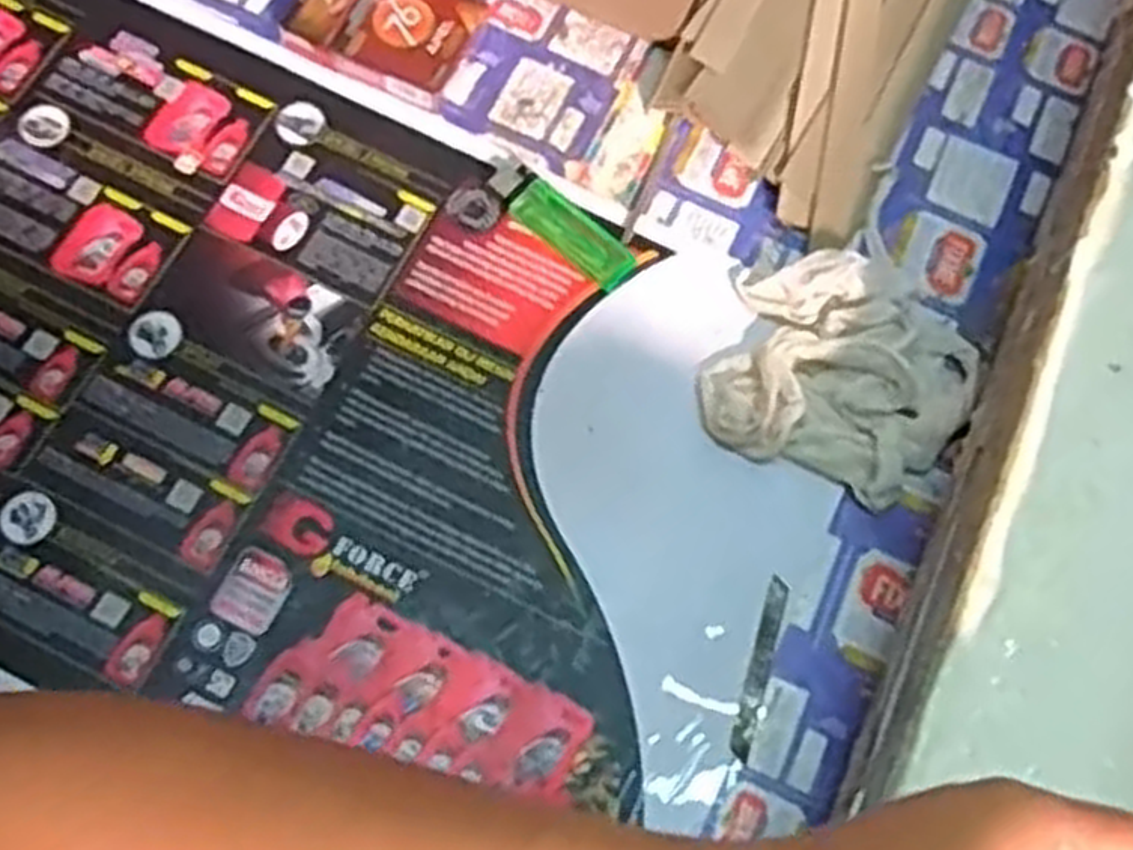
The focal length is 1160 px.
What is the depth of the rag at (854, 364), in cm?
54.4
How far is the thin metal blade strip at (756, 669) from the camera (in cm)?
50.3
